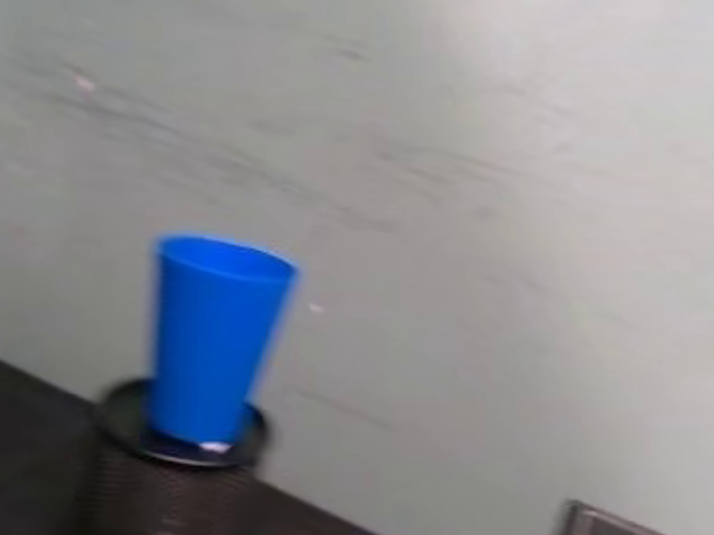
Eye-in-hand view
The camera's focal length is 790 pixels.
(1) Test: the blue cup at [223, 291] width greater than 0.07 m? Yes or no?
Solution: No.
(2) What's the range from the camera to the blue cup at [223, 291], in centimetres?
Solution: 31.9 cm.
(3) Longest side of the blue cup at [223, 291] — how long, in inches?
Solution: Around 3.7 in long.
